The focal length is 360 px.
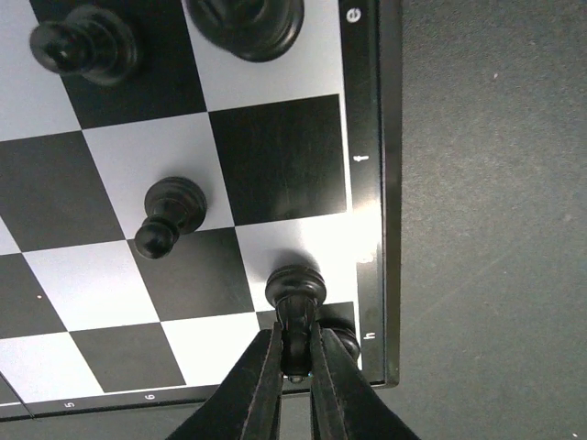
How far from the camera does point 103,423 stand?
6.53 inches

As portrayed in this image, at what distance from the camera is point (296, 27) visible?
0.073 meters

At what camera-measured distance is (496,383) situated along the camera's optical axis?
0.520 feet

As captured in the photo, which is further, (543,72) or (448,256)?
(448,256)

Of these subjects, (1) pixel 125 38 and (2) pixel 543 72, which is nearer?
(1) pixel 125 38

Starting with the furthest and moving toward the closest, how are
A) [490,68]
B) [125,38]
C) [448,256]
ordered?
[448,256] > [490,68] > [125,38]

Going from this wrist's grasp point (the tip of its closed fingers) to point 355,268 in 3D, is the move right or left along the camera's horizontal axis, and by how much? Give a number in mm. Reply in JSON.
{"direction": "right", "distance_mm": 17}

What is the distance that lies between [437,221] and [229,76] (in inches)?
3.14

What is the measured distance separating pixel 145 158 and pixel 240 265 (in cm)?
4.0

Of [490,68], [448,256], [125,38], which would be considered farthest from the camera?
[448,256]

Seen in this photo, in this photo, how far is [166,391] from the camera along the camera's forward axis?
0.437 feet

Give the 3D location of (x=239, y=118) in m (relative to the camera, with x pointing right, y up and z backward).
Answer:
(-0.013, 0.025, -0.087)

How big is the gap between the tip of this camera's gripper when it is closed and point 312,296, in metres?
0.014

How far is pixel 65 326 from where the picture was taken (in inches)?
4.60

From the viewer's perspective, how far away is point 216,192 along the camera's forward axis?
0.096m

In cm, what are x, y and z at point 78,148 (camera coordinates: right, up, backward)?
(-5.4, 1.8, -8.9)

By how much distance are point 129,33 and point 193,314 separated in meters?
0.081

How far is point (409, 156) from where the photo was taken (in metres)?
0.108

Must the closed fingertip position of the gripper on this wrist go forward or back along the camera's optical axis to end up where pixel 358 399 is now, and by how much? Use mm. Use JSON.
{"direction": "back", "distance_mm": 38}

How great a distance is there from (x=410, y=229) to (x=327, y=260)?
3.3cm

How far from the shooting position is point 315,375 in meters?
0.070

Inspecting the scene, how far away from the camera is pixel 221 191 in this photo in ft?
0.313

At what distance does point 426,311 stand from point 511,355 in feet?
0.158

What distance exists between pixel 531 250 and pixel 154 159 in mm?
127

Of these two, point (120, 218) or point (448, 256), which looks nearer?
point (120, 218)

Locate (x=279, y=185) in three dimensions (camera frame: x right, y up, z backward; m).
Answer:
(-0.004, 0.010, -0.095)

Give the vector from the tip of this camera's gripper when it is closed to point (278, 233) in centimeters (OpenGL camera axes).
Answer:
(-0.5, 3.0, -0.6)
